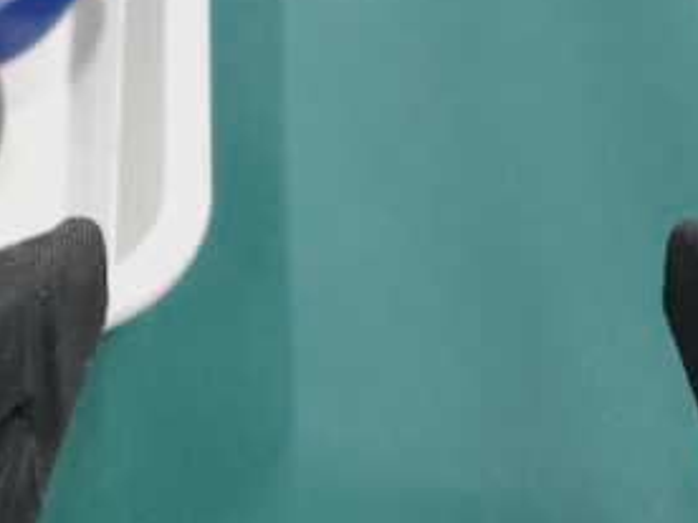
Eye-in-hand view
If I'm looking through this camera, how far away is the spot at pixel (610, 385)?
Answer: 13.6 inches, roughly.
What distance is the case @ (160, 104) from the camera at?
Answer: Roughly 13.6 inches from the viewpoint.
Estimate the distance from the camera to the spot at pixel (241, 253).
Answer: 14.6 inches.
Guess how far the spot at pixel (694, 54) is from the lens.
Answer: Its depth is about 15.6 inches.
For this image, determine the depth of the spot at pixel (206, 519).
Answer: Close to 13.1 inches.
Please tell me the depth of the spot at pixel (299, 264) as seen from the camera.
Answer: Depth: 14.5 inches.
